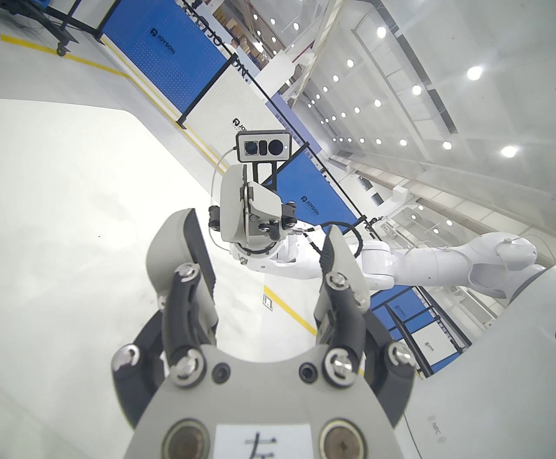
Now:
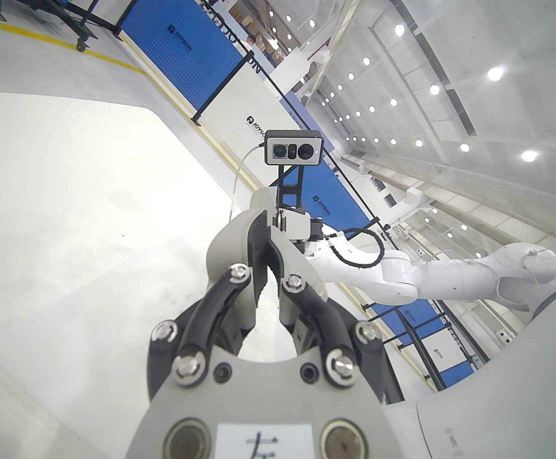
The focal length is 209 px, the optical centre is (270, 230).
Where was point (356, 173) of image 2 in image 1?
[343, 173]
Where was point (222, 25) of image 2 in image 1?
[206, 28]
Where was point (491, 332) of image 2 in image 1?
[480, 323]
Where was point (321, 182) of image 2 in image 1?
[308, 183]
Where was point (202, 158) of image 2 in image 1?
[189, 161]
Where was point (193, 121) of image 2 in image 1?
[179, 124]
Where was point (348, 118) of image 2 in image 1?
[334, 119]
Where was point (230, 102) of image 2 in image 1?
[216, 104]
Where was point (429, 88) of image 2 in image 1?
[411, 88]
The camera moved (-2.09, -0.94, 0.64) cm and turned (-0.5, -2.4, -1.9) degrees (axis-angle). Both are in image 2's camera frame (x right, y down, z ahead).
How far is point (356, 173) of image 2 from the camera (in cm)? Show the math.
Same point in image 1: (343, 173)
Lens distortion: small
Without the rotation = (343, 173) rotated by (0.5, 2.4, 1.9) degrees = (355, 173)
Disparity in x = 355 − 356 = -1 px, too small to triangulate
Depth ≈ 673.0 cm
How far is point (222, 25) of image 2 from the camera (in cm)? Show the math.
Same point in image 1: (206, 28)
Lens distortion: too large to triangulate
Depth ≈ 235.3 cm
